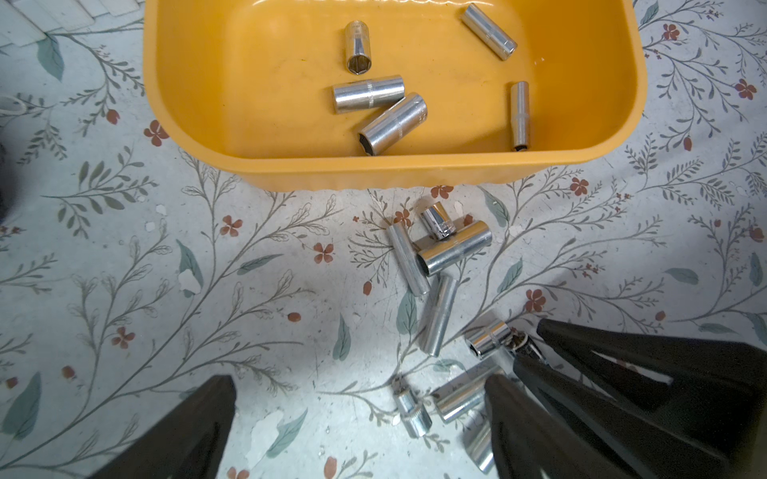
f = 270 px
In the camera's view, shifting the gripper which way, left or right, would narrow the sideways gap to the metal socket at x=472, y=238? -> Right
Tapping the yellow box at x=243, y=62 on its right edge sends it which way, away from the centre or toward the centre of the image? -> Away from the centre
